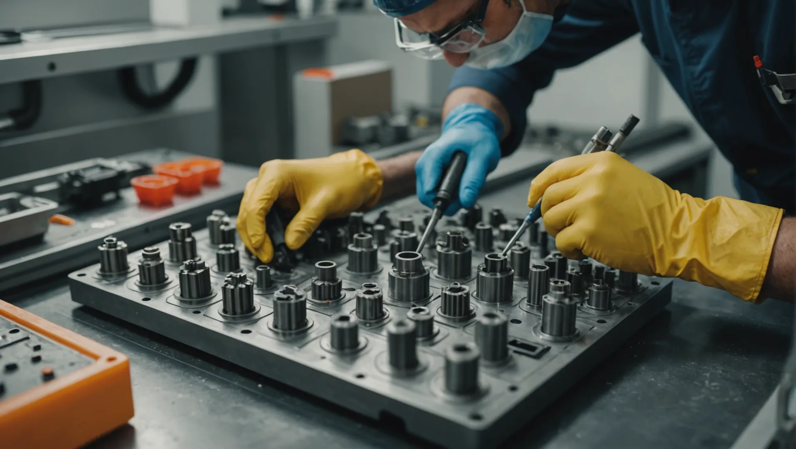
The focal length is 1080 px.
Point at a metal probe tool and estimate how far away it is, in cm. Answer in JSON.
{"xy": [587, 150], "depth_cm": 113.9}
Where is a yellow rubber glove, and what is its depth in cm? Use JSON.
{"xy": [654, 223], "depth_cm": 105.2}
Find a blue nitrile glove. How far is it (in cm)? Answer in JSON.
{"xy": [466, 139], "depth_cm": 128.5}
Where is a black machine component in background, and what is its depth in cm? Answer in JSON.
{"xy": [96, 183], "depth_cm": 128.0}
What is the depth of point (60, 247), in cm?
115.3
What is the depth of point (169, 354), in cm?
100.6
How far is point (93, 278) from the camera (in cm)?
108.5
